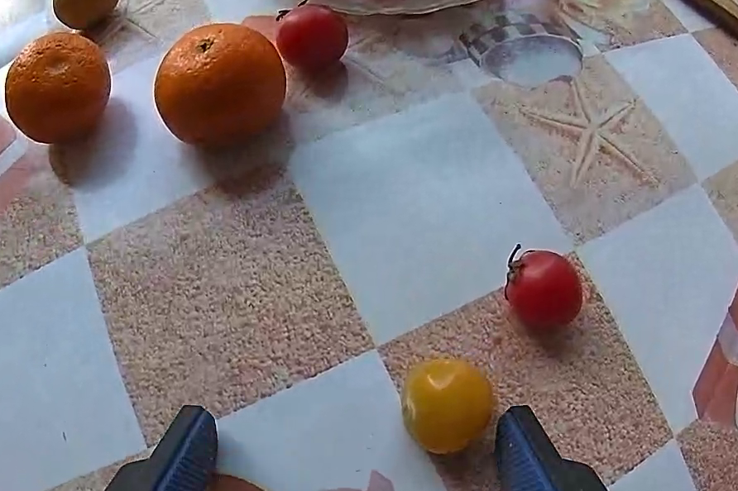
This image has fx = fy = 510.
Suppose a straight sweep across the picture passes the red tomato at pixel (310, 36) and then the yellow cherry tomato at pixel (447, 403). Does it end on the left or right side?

right

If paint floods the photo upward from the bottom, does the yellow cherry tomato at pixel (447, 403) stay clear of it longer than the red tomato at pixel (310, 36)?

no

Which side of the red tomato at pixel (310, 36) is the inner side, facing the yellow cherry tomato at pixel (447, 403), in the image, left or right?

right

